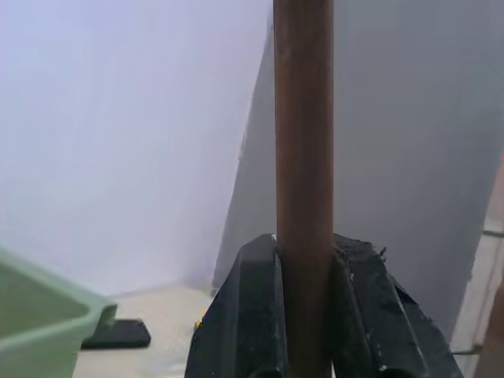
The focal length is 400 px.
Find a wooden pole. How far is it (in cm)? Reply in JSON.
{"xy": [303, 15], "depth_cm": 7.4}
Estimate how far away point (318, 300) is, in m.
0.08
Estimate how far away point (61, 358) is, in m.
0.29
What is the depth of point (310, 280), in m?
0.08
